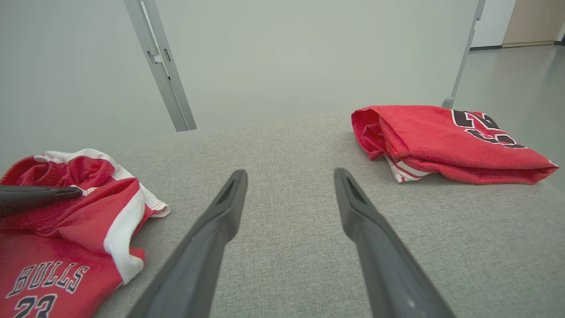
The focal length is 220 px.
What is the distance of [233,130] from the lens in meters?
0.431

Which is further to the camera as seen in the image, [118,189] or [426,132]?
[426,132]

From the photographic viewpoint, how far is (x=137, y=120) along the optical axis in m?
0.733

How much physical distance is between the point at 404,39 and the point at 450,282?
0.747m

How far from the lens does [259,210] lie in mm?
240

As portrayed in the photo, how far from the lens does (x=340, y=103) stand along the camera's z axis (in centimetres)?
78.0

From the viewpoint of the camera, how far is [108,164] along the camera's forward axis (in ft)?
0.886

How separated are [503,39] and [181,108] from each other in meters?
3.419

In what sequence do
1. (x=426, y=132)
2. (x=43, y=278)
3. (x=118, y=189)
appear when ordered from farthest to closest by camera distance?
(x=426, y=132) > (x=118, y=189) > (x=43, y=278)

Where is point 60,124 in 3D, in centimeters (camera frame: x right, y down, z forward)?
(-75.3, -11.6, 70.7)

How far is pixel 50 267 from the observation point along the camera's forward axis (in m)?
0.179

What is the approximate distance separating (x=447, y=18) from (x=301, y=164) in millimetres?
757

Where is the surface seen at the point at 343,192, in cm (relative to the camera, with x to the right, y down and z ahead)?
(2.6, 1.4, 9.2)

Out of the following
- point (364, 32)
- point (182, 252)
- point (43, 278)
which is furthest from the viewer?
point (364, 32)

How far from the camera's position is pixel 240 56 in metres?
0.661

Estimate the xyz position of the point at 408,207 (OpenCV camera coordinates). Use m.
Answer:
(0.134, 0.052, 0.230)

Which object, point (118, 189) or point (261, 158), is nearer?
point (118, 189)

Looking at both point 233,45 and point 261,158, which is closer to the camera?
point 261,158

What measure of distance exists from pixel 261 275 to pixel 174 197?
151mm

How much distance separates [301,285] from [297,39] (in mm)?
664

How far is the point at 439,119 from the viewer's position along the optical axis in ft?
1.013

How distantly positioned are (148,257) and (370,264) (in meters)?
0.217

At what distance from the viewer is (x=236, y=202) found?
8.9 cm
